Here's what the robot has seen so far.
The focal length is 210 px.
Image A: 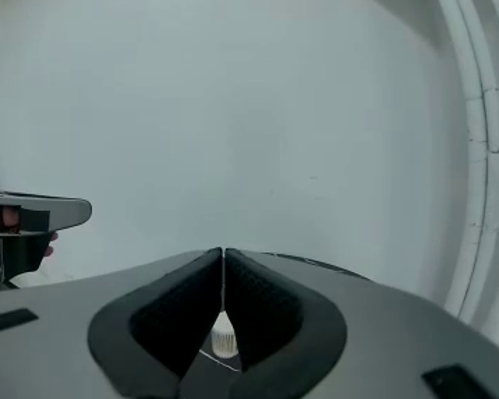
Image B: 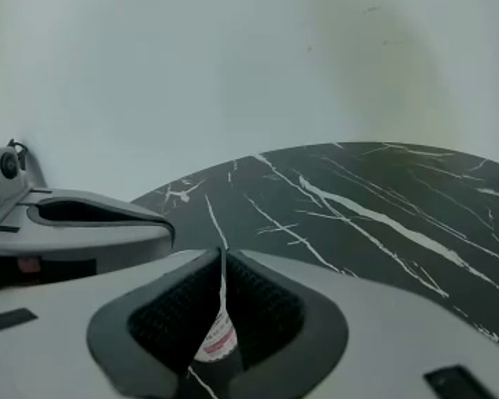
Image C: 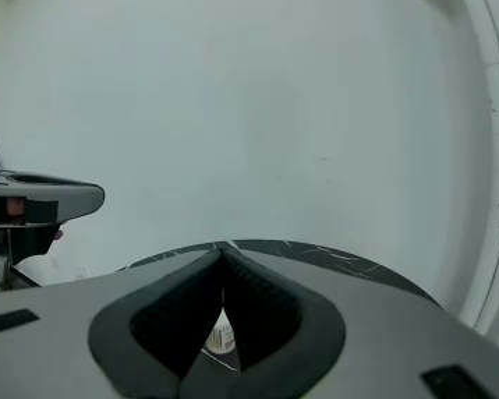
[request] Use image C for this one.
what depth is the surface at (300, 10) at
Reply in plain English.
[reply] Looks like 0.554 meters.
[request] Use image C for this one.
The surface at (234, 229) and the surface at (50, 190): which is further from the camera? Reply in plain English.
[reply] I'd go with the surface at (234, 229).
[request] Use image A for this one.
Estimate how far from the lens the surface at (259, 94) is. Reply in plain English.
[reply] Around 0.698 meters.
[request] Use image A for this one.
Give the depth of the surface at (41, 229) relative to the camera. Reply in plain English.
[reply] It's 0.133 meters away.
